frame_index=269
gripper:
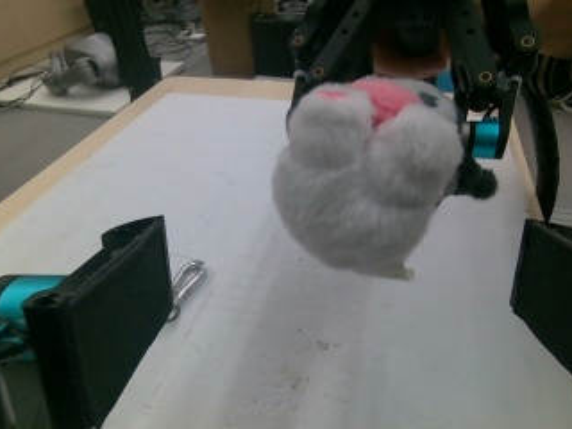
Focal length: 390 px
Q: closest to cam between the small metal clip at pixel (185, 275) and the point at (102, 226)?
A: small metal clip at pixel (185, 275)
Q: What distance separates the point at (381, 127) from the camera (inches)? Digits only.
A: 4.1
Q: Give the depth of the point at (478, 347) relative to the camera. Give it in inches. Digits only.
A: 10.4
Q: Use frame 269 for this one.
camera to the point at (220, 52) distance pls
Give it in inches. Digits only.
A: 91.5
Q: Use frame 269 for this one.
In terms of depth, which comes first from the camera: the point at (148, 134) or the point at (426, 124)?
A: point at (426, 124)
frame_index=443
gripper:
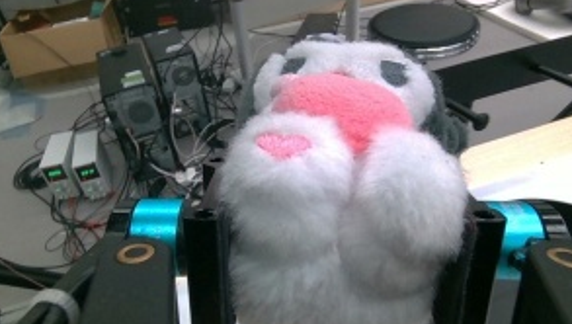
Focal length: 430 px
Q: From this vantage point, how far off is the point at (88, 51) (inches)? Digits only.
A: 83.8
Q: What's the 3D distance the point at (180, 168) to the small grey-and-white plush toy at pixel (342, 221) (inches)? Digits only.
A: 59.1
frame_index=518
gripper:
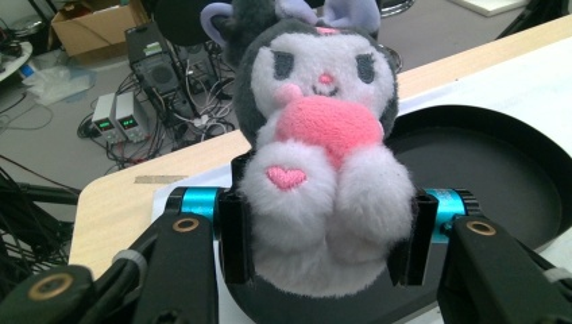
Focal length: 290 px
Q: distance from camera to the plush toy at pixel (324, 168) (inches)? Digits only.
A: 3.0
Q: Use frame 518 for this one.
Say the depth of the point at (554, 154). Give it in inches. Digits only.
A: 9.7
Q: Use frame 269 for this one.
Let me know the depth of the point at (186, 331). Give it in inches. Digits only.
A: 11.5
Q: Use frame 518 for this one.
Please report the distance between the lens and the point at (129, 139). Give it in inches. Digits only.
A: 54.3
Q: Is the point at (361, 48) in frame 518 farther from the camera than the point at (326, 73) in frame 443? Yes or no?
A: yes
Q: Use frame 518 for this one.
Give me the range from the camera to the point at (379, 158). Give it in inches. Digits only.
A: 3.0
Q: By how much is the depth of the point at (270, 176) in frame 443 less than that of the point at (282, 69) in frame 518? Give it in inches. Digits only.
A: 1.7
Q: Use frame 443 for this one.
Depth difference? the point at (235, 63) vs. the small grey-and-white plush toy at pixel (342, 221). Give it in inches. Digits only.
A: 82.0
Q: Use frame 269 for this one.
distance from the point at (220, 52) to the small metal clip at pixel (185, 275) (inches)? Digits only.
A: 88.9
